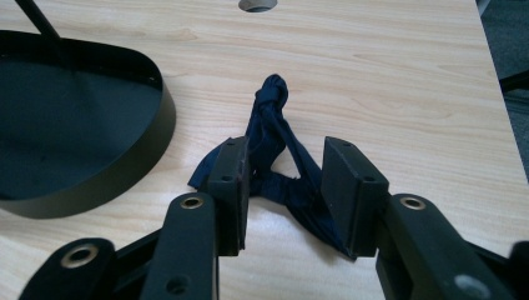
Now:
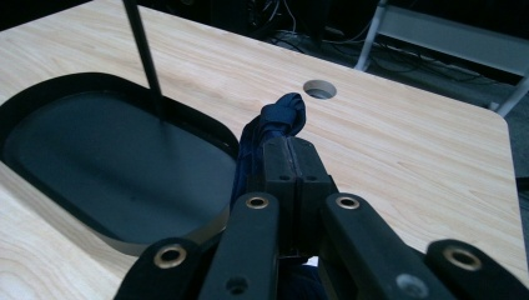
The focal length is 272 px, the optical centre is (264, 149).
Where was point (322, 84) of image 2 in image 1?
[262, 0]
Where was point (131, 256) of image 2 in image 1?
[45, 220]
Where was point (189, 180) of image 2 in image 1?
[110, 125]
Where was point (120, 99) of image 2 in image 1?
[22, 60]
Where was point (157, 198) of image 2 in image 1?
[74, 151]
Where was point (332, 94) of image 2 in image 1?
[273, 6]
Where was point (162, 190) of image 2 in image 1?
[79, 142]
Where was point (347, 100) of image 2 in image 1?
[289, 7]
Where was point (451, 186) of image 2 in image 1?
[416, 66]
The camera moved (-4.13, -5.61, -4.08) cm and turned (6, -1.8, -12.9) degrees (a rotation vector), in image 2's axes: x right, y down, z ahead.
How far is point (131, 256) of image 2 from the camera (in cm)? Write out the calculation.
Match in image 1: (45, 220)
Lens distortion: small
Without the rotation = (45, 220) rotated by (-6, 1.8, 12.9) degrees = (40, 198)
Shift in x = 40 − 131 = -91 px
Pixels from centre = 40 − 264 = -224 px
Depth = (focal length × move right − pixels from centre × move ahead) ÷ shift = (272 × (-4.13) − (-224) × (-4.08)) ÷ (-91) = (-1123.36 − 913.92) ÷ (-91) = -2037.28 ÷ (-91) = 22.4 cm
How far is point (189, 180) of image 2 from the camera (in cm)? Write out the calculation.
Match in image 1: (110, 125)
Lens distortion: small
Without the rotation = (110, 125) rotated by (-6, 1.8, 12.9) degrees = (128, 122)
Shift in x = 128 − 189 = -61 px
Pixels from centre = 128 − 264 = -136 px
Depth = (focal length × move right − pixels from centre × move ahead) ÷ shift = (272 × (-4.13) − (-136) × (-4.08)) ÷ (-61) = (-1123.36 − 554.88) ÷ (-61) = -1678.24 ÷ (-61) = 27.5 cm
